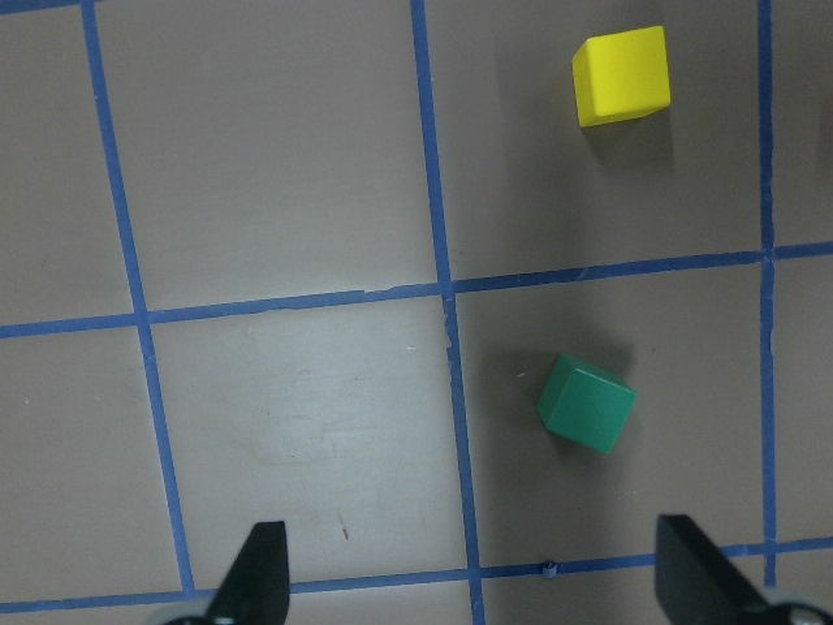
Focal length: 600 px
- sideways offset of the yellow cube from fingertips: right by 4.5 inches
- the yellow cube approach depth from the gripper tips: 9.9 inches
